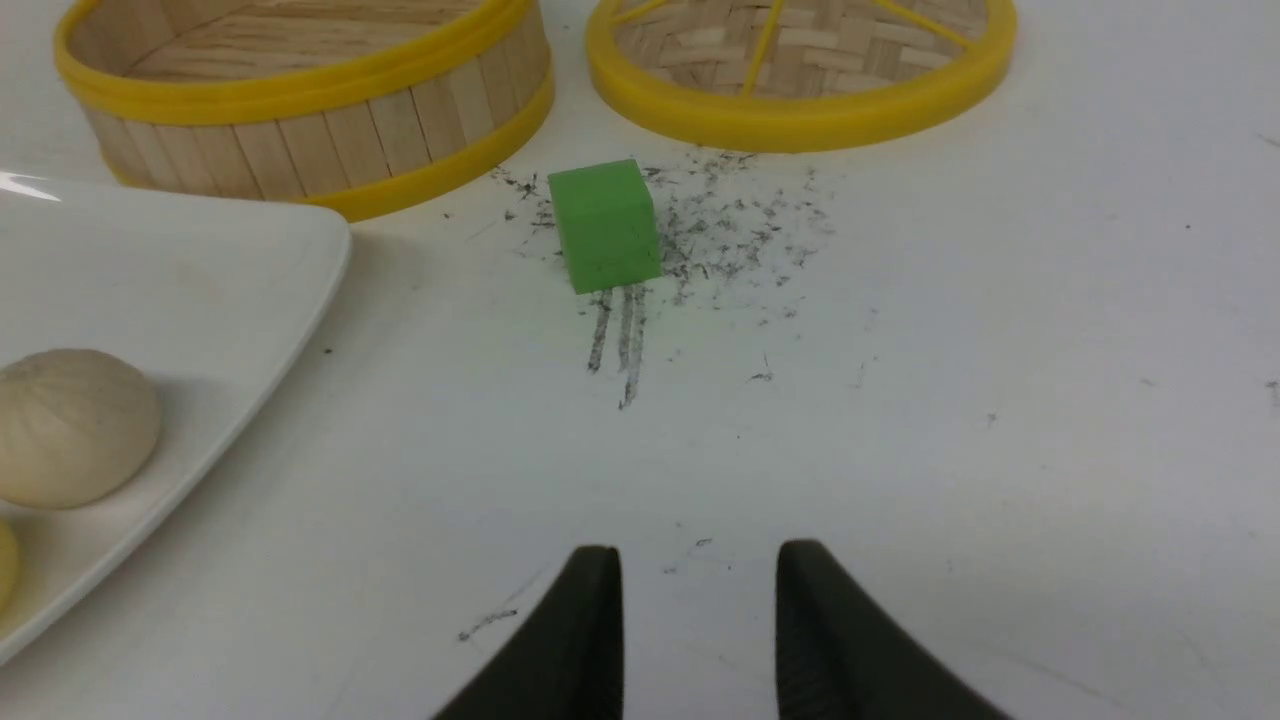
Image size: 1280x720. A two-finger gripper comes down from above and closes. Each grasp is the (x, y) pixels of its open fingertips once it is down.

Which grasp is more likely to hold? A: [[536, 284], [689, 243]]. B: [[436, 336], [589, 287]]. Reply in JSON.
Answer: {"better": "A", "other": "finger_hits_object"}

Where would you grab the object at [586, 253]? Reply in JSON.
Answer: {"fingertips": [[534, 259], [677, 231]]}

